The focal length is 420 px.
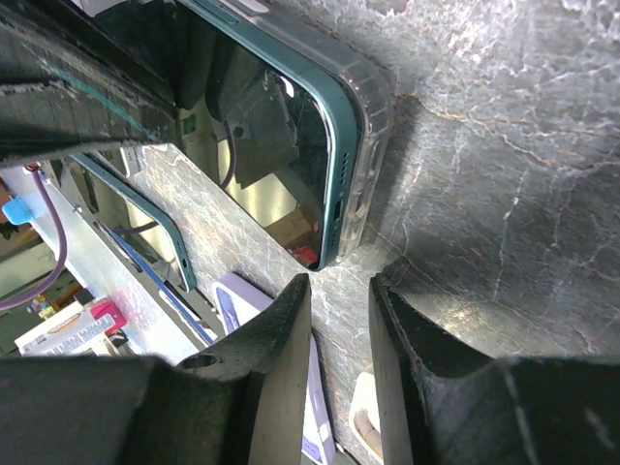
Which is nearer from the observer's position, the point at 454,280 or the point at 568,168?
the point at 568,168

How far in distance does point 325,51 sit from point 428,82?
2.7 centimetres

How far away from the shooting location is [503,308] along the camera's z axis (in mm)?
114

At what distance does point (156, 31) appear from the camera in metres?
0.139

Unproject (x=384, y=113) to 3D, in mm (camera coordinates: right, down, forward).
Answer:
(19, -29, 103)

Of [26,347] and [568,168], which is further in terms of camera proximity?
[26,347]

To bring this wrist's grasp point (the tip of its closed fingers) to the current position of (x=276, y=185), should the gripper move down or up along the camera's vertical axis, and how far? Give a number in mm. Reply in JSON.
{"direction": "up", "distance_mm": 32}

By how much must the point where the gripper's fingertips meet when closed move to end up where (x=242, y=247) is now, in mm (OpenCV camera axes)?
(-46, -10, 71)

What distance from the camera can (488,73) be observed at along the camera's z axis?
0.084 m

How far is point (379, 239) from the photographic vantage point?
137 mm

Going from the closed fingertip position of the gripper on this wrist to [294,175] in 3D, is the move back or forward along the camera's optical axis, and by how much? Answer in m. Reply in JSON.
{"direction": "back", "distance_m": 0.031}

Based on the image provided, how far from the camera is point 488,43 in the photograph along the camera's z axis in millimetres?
80

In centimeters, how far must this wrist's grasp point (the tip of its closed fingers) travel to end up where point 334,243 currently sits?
2.5

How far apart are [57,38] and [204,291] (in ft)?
0.721

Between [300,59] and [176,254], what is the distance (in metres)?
0.209

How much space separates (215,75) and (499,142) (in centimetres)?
8.2

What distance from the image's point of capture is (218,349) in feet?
0.276

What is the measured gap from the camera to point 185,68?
13.7 centimetres

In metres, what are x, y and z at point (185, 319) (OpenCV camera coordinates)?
(-0.109, 0.077, 0.381)

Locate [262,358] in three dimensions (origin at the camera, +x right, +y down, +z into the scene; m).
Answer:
(-0.008, 0.023, 0.076)

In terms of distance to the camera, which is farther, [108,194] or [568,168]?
[108,194]

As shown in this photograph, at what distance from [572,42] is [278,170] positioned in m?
0.078

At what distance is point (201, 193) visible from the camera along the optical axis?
221mm

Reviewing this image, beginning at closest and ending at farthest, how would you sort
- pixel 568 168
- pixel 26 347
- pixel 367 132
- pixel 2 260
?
pixel 568 168, pixel 367 132, pixel 26 347, pixel 2 260

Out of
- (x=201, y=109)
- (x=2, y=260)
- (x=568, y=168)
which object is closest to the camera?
(x=568, y=168)

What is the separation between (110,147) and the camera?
0.140 meters

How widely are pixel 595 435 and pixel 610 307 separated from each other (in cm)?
7.7
